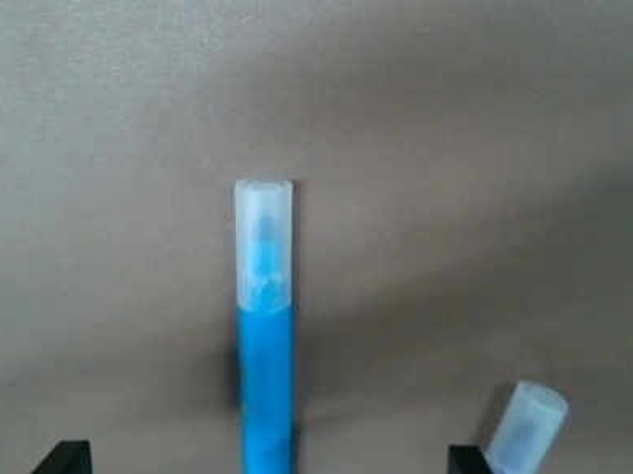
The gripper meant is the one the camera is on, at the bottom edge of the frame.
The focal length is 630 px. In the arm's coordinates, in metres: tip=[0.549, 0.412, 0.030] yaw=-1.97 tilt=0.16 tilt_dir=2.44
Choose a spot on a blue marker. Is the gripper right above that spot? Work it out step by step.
Blue marker: pixel (260, 203)
Going straight down, the gripper lands at: (283, 414)
Error right in the image ~ -0.004 m
Error up in the image ~ 0.064 m
Image right, in the arm's axes = (cos(yaw), sin(yaw)) = (cos(-1.97), sin(-1.97)) = (-0.389, -0.921)
Image up, in the arm's axes = (-sin(yaw), cos(yaw)) = (0.921, -0.389)
Move = error right * image right + error up * image up = -0.004 * (-0.389, -0.921) + 0.064 * (0.921, -0.389) = (0.061, -0.021) m
Goal = tip + move = (0.549, 0.412) + (0.061, -0.021) = (0.610, 0.391) m
Distance to move = sqrt(0.061**2 + (-0.021)**2) = 0.065 m
Lined up (within 0.02 m)? 0.065 >= 0.02, so no
